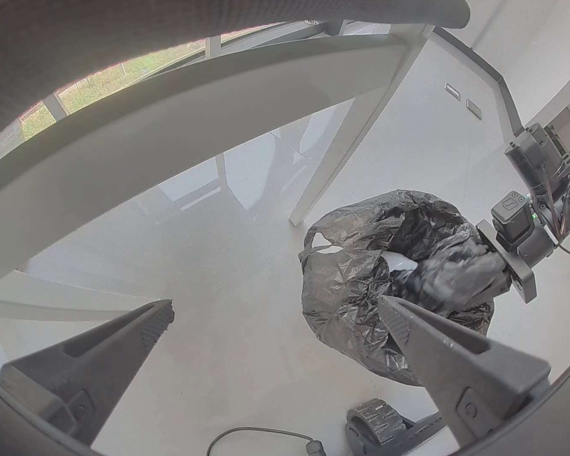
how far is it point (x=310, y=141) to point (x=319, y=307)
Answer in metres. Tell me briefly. The Euclidean distance from point (x=310, y=141) to point (x=319, y=307) measures 0.473 metres.
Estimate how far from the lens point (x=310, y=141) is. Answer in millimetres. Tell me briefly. The depth of point (x=310, y=141) is 572 millimetres.
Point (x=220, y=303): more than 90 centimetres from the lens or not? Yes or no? no
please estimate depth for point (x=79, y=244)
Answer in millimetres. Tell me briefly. Relative to the camera, point (x=79, y=244) sits at a depth of 357 millimetres.
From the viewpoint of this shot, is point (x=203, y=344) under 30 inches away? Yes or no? yes
